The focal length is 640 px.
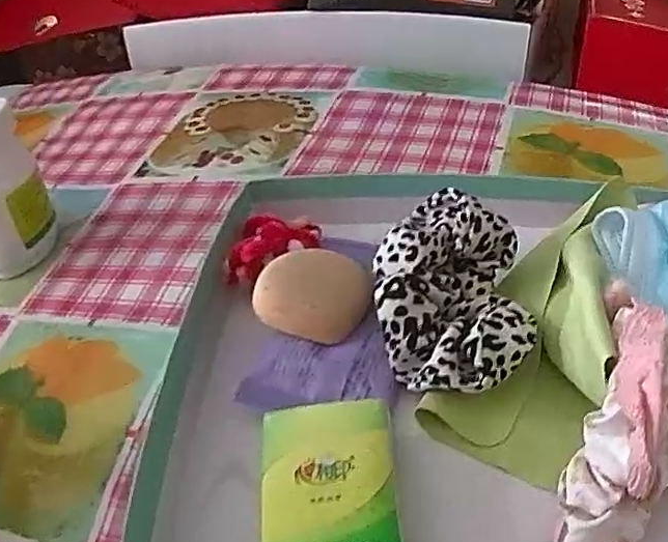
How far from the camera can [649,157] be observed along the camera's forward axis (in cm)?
39.2

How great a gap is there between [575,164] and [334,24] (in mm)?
279

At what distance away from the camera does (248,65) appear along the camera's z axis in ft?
1.79

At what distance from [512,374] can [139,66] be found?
56.3 centimetres

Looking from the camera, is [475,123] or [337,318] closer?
[337,318]

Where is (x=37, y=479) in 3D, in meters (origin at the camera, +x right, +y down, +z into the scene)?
(-0.139, 0.081, 0.259)

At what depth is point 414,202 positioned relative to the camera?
340 mm

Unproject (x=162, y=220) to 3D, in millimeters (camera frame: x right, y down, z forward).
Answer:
(-108, -36, 391)

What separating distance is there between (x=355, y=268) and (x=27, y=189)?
0.22 metres

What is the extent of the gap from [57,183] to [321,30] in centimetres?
26.2

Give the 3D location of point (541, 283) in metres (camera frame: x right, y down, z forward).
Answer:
(0.089, 0.004, 0.266)

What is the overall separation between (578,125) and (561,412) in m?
0.26

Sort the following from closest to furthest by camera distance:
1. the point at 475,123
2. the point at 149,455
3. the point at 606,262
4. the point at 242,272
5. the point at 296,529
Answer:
the point at 296,529, the point at 149,455, the point at 606,262, the point at 242,272, the point at 475,123

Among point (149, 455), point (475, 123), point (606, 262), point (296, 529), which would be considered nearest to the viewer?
point (296, 529)

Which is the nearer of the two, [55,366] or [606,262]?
[606,262]

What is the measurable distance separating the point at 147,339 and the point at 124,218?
0.12 m

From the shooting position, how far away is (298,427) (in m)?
0.22

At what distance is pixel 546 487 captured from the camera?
21.5 cm

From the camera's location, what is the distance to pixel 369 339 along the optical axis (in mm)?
264

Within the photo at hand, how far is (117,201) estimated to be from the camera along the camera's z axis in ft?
1.37

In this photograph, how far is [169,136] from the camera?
47.1cm

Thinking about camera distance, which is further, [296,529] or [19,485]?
[19,485]

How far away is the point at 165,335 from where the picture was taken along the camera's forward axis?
1.016ft
